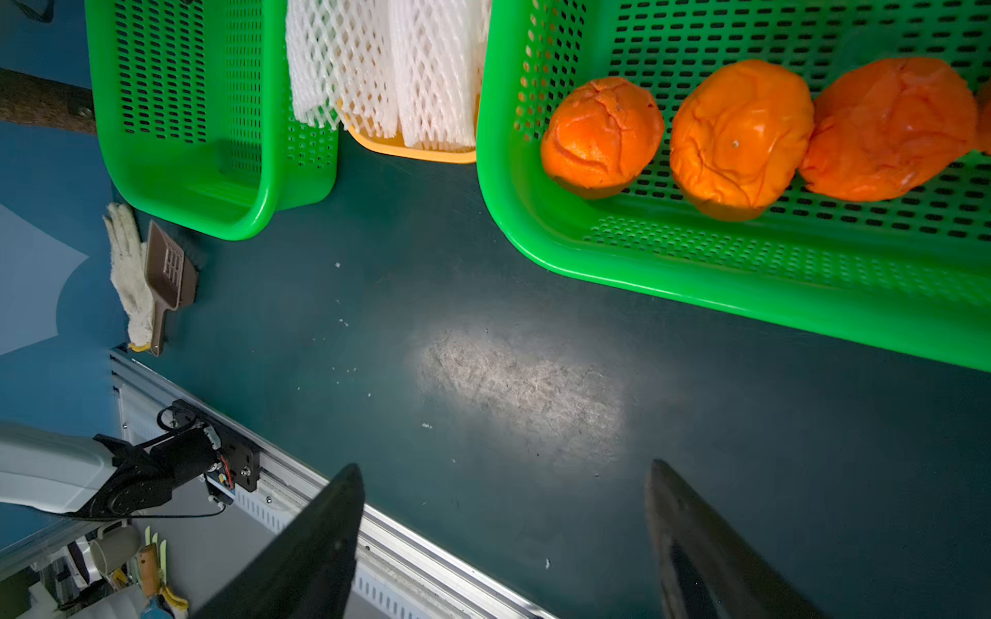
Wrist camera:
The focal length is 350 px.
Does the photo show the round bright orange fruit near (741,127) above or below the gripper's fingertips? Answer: above
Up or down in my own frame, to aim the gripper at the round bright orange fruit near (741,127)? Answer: up
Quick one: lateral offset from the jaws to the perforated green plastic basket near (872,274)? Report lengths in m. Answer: 0.187 right
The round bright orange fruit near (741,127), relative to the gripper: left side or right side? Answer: right
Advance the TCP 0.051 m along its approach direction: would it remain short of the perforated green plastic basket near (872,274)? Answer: yes
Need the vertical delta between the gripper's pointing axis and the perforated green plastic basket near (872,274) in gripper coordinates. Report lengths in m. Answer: 0.017 up
